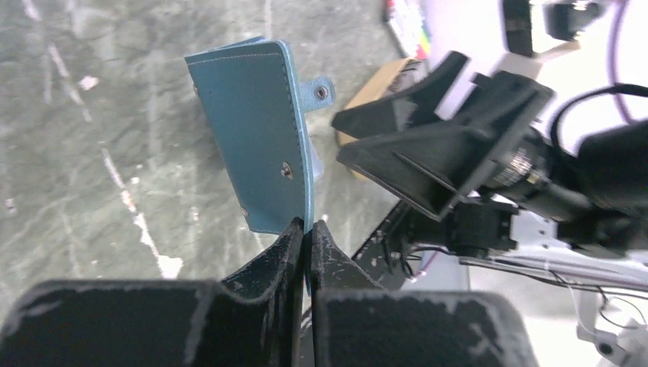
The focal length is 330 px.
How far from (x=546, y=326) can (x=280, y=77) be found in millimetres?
1254

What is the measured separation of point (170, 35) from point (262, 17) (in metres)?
0.09

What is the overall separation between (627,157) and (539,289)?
98.1cm

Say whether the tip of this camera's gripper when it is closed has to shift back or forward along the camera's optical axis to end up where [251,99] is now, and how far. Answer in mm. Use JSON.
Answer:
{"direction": "back", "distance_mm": 33}

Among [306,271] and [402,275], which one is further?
[402,275]

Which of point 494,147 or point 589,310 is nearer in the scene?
point 494,147

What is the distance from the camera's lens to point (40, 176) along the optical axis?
0.17m

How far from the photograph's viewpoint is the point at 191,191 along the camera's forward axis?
236mm

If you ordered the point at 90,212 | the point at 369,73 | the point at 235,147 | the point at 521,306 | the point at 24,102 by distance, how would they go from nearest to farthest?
the point at 235,147 → the point at 24,102 → the point at 90,212 → the point at 369,73 → the point at 521,306

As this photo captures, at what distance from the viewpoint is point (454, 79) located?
269 mm

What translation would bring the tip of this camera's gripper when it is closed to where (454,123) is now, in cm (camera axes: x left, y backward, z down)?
(-8.7, -5.5, -5.6)

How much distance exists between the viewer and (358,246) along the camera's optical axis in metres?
0.42

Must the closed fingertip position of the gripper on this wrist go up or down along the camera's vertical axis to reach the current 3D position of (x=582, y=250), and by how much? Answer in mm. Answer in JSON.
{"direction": "down", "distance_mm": 40}

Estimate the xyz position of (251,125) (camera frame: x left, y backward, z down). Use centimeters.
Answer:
(2.7, -12.3, -2.3)

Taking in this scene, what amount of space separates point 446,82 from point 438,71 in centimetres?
1.2

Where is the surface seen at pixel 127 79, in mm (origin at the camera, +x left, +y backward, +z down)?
(119, -200, -65)

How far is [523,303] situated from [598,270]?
0.41 m

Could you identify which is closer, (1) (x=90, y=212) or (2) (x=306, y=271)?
(2) (x=306, y=271)

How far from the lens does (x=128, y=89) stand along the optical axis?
0.657 feet

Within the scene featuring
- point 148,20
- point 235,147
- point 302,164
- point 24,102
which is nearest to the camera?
point 302,164

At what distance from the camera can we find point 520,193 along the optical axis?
0.831 ft

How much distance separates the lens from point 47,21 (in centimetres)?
16.9

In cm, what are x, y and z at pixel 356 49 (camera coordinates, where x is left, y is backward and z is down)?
(-4.1, -41.0, -17.0)

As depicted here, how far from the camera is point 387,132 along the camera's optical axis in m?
0.28

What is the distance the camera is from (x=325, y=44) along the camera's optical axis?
35.9 centimetres

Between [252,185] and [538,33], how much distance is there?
0.21 m

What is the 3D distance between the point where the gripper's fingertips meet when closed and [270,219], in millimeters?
18
